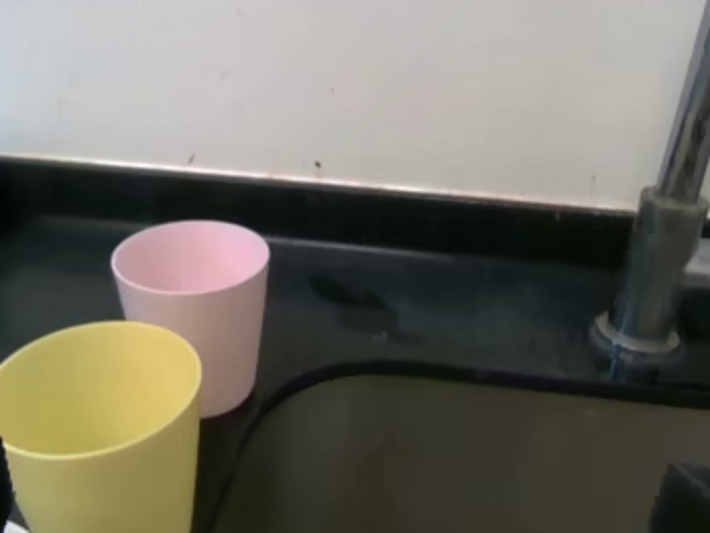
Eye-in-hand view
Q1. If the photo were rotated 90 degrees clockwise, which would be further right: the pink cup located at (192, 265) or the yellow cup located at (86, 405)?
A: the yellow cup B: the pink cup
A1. B

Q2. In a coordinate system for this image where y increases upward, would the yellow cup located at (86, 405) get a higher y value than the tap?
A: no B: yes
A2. A

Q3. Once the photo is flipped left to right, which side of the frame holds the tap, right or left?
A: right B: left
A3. B

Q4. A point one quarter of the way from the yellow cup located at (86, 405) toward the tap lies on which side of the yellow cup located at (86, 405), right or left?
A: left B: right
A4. B

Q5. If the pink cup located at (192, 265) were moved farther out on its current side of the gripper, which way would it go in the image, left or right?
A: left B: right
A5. A

